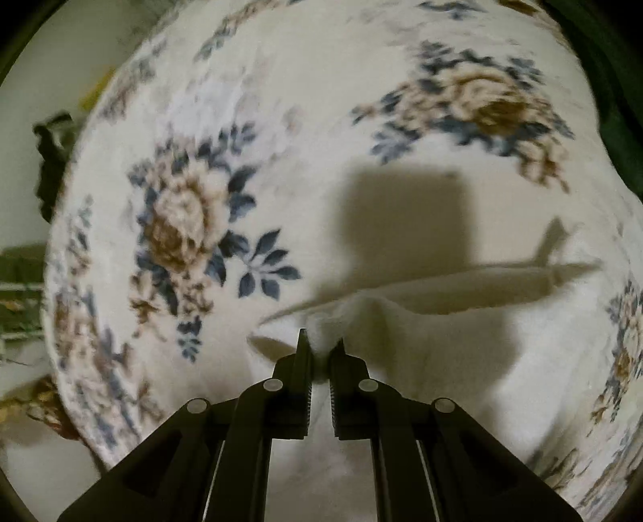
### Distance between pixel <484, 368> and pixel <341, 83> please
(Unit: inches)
approx. 6.9 in

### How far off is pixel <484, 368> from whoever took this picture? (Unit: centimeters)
approx. 9.3 cm

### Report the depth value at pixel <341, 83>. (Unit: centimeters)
approx. 11.5 cm

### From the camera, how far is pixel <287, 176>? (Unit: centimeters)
approx. 12.3 cm

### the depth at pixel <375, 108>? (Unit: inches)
approx. 4.5 in

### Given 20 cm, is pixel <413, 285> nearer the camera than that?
yes

